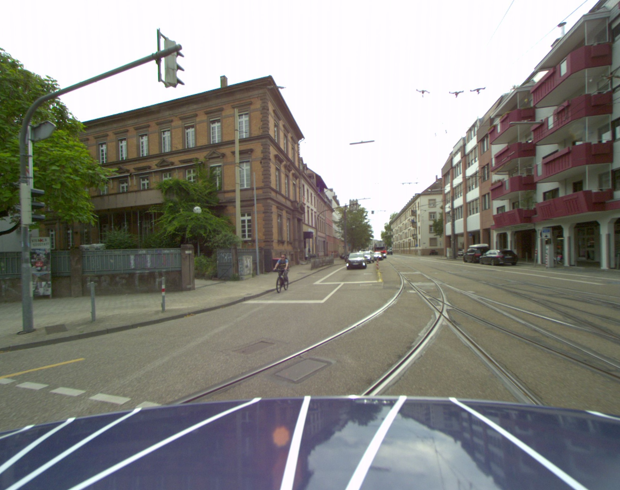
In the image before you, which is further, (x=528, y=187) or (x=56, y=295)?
(x=528, y=187)

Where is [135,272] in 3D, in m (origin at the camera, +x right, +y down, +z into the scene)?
(-6.92, 1.10, 11.08)

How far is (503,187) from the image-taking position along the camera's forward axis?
1019 inches

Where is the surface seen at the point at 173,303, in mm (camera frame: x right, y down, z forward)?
(-4866, 2070, 9928)

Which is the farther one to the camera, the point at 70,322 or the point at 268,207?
the point at 268,207

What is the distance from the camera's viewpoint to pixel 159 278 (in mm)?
11351

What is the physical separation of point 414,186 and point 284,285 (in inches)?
371

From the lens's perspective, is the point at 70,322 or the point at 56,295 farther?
the point at 56,295

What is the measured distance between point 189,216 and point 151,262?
8.89 m

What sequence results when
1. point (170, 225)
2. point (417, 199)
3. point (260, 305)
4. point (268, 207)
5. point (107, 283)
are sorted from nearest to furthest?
point (260, 305), point (107, 283), point (170, 225), point (268, 207), point (417, 199)

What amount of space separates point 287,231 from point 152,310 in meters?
19.4

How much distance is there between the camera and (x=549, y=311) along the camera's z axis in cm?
742

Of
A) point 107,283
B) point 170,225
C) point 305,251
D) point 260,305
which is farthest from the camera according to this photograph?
point 305,251

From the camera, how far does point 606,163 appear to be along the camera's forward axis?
53.9ft

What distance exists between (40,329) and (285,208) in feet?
71.2

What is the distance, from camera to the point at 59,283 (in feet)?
33.0

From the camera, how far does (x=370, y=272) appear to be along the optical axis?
75.3 ft

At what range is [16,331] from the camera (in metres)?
6.65

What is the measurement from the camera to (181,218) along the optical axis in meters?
19.4

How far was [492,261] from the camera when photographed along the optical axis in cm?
2567

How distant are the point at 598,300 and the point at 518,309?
3334 mm

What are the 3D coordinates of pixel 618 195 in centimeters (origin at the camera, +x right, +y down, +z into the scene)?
(1727, -271, 1609)

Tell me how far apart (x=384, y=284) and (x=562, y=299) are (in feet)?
22.7
